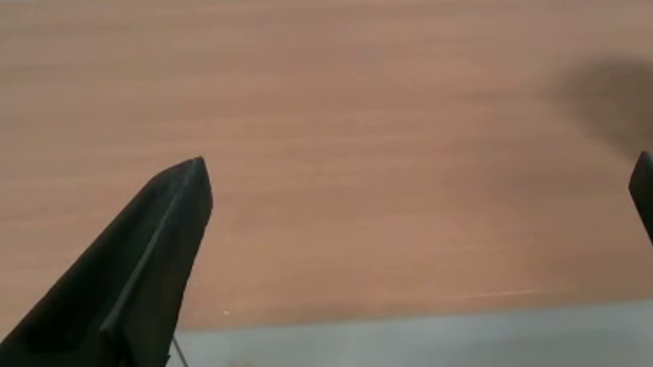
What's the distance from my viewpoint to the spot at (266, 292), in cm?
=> ~40.5 cm.
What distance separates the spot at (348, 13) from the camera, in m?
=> ~0.748 m.
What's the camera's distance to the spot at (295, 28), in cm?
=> ~72.4 cm.
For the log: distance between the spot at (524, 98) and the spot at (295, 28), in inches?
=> ~12.0 in.
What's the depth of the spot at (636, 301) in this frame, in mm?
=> ~376 mm.
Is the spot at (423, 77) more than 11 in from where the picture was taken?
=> Yes.
